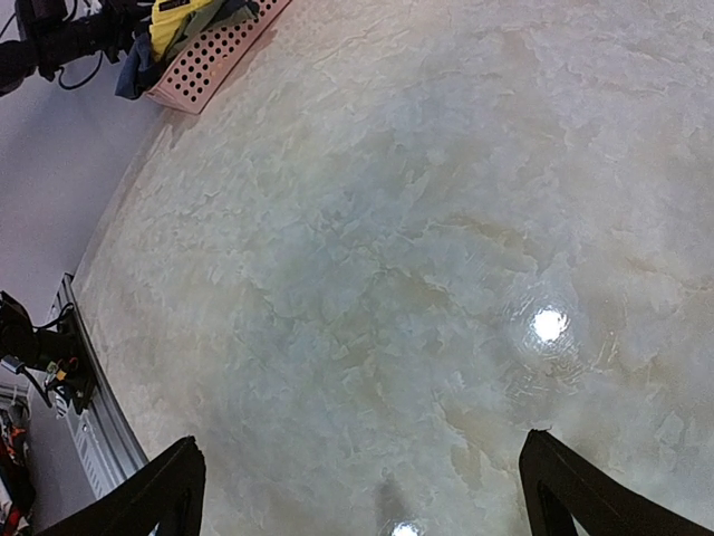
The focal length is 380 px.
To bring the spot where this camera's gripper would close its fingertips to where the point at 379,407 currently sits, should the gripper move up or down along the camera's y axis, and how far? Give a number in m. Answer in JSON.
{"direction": "down", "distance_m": 0.032}

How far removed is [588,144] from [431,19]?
213mm

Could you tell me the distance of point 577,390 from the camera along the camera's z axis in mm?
169

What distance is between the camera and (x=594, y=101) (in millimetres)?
212

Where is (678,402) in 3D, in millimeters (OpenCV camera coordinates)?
(164, 70, 138)

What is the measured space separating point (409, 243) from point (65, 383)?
1.657 ft

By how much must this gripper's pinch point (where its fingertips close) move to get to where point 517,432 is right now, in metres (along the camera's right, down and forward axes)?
(0.083, 0.035, 0.084)

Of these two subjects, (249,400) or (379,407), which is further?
(249,400)

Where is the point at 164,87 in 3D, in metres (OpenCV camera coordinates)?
(-0.255, -0.235, 0.418)

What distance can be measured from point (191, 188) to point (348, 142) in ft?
0.71

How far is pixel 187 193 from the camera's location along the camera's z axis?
1.357 feet

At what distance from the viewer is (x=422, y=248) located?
0.796 ft

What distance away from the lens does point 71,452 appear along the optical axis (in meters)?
0.39

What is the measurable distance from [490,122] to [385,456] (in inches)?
9.16

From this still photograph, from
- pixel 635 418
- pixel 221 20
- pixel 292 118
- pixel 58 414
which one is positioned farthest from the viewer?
pixel 58 414

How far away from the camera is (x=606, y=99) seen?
0.21 meters

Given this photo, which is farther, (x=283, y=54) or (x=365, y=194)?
(x=283, y=54)

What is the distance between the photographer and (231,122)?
421 millimetres

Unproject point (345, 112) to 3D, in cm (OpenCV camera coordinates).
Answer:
(-1.2, -13.8, 32.3)

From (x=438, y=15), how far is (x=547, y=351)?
1.052 ft

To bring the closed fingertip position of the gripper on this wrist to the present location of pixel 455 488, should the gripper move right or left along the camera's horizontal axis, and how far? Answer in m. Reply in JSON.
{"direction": "right", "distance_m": 0.052}

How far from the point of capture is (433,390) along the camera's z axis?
0.684 ft

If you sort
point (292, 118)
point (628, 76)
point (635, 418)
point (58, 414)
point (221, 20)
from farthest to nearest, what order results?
point (58, 414), point (221, 20), point (292, 118), point (628, 76), point (635, 418)

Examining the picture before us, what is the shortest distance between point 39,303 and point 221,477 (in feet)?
1.99

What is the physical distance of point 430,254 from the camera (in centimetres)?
23.8

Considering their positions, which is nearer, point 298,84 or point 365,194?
point 365,194

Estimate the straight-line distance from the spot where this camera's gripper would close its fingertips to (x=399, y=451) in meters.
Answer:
0.13
